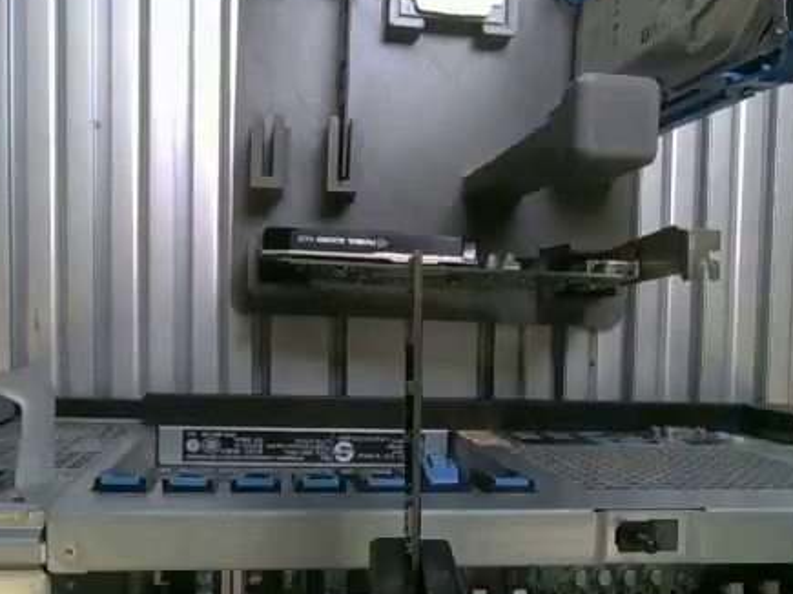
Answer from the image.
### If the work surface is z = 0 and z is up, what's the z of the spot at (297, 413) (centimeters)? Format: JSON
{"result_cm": 1.6}

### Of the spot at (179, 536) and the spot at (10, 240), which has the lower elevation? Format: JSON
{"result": "spot at (10, 240)"}

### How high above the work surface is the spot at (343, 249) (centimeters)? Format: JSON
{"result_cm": 8.0}

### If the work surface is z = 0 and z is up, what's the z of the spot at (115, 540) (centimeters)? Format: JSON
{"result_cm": 16.9}

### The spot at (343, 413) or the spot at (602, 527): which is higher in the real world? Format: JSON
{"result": "spot at (602, 527)"}

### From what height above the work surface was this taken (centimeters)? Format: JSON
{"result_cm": 36.9}

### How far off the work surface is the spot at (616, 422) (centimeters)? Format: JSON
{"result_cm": 1.9}

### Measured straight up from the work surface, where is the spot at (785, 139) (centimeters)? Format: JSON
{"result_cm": 0.0}

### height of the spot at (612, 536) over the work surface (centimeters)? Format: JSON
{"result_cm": 16.9}

